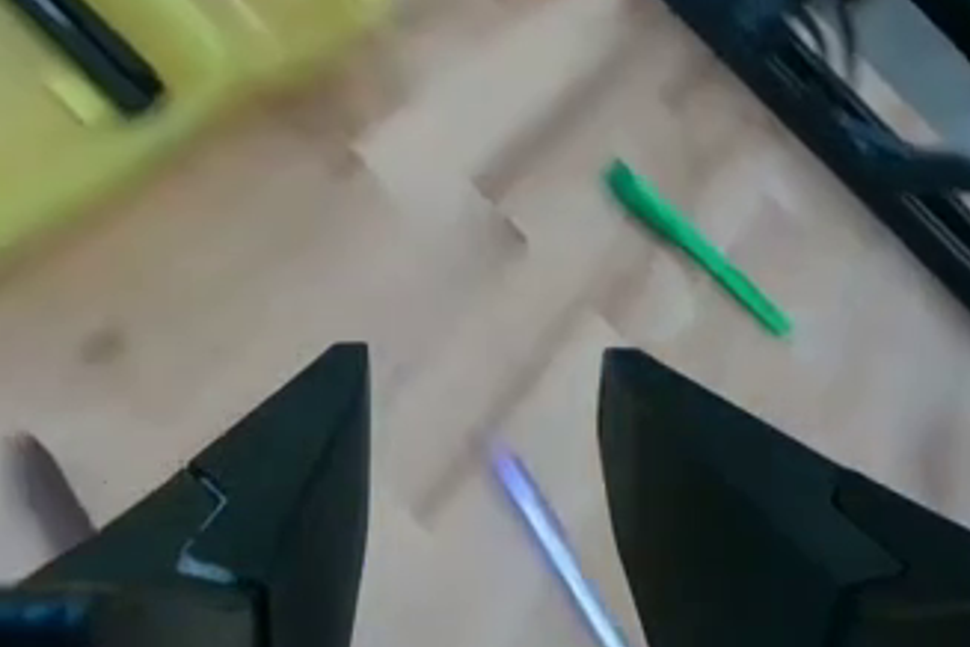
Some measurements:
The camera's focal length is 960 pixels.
You're trying to reach the purple pen seen at (505,464). Move left or right?
It's right for the purple pen seen at (505,464).
Measure how far the purple pen seen at (505,464) sits above or below the gripper's centerline in the wrist view.
I'd say 0.168 m down.
From the camera, how far is the purple pen seen at (505,464)?
That's 0.385 m.
